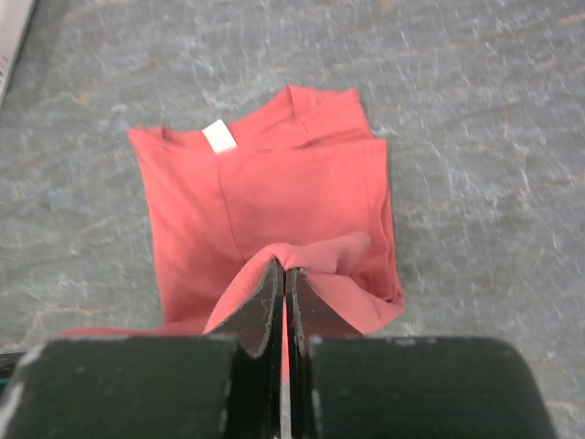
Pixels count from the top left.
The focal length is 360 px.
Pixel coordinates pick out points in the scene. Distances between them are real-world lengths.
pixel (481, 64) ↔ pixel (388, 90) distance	10.0 cm
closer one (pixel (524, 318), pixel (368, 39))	Pixel (524, 318)
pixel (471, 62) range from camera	38.0 cm
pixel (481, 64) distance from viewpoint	37.8 cm
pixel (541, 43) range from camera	37.3 cm
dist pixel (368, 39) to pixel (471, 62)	11.4 cm
